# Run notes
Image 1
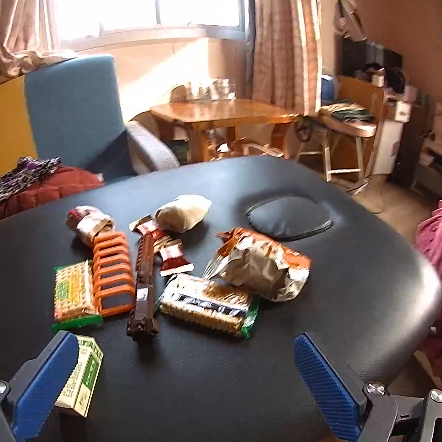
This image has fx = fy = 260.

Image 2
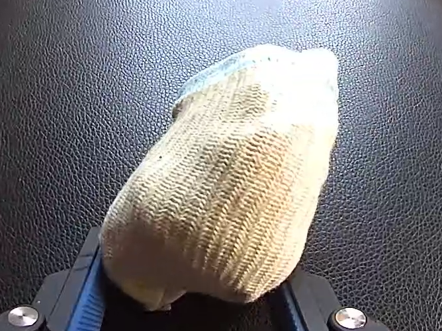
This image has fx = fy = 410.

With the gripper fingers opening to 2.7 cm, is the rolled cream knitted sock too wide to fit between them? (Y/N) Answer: Y
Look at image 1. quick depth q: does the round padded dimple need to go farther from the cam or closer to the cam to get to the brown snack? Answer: closer
